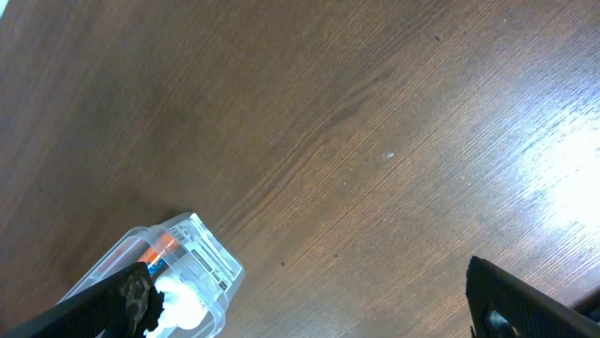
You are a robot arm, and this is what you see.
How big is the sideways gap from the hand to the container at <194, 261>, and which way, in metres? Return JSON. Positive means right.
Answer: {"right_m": -0.112}
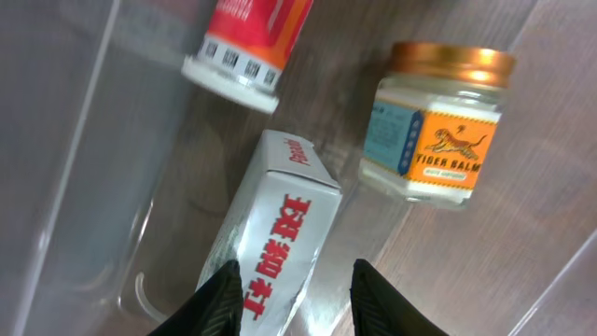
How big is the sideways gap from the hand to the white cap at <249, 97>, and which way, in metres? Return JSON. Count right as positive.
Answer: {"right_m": -0.015}
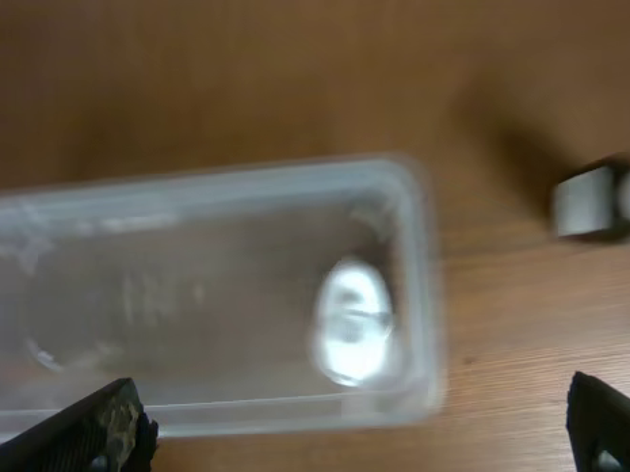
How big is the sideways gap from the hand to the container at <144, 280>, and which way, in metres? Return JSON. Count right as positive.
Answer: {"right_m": -0.150}
